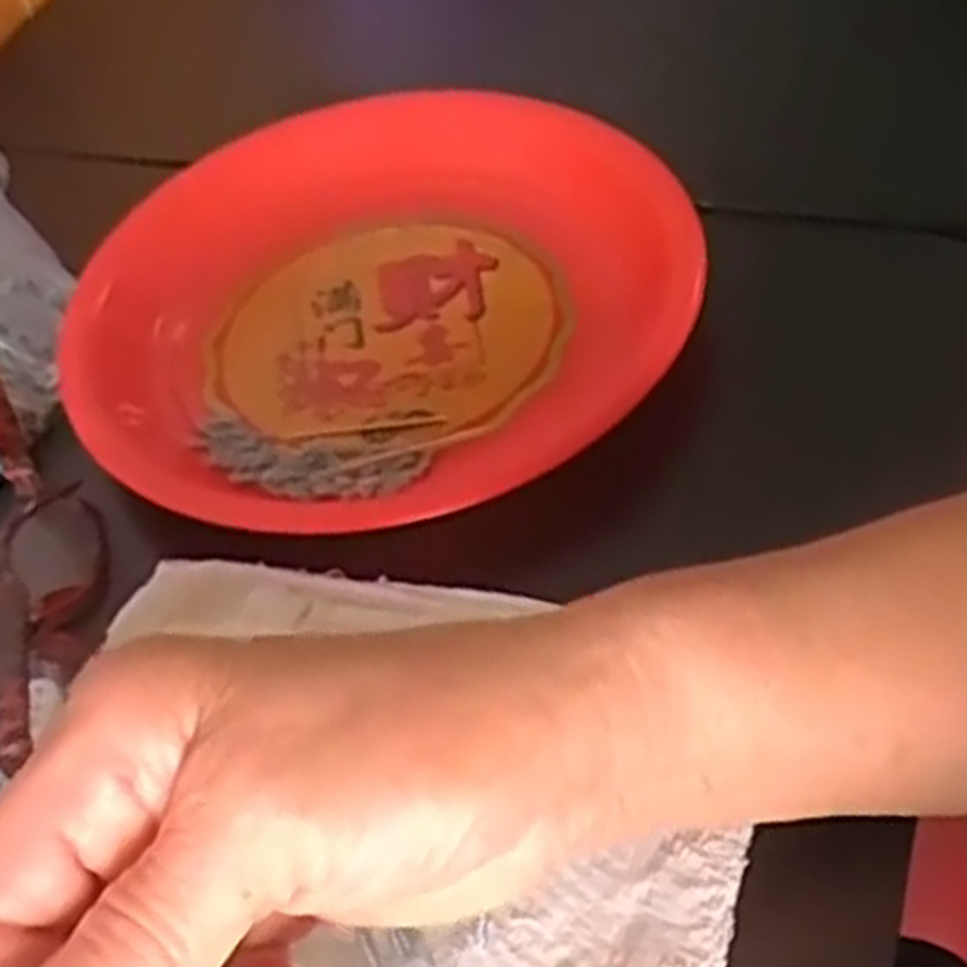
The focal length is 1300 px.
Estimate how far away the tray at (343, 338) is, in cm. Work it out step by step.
Opposite edges: (69, 417), (694, 206)
Real span ≈ 24.0 cm
Apparent span = √((694 − 69)² + (417 − 206)²) = 660 px
Distance from the camera = focal length × real span ÷ apparent span = 1300 × 24.0 ÷ 660 = 47.3 cm
